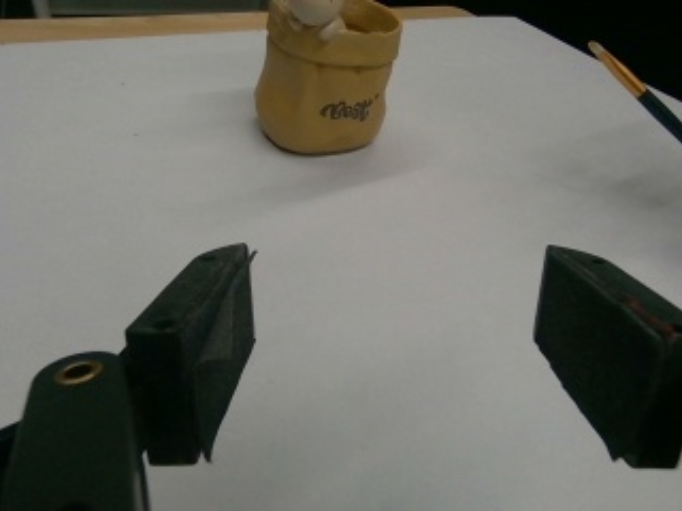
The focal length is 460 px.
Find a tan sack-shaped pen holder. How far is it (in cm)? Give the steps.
Location: (325, 77)
Edge pixels: (264, 65), (386, 85)
Apparent span = √((386 - 264)² + (85 - 65)²) = 124 px
Real span ≈ 7.4 cm
Distance from the camera = focal length · real span / apparent span = 460 · 7.4 / 124 = 27.5 cm
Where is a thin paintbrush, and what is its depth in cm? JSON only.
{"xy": [642, 92], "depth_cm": 27.2}
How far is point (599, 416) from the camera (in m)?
0.080
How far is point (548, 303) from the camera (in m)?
0.095
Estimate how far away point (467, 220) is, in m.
0.281
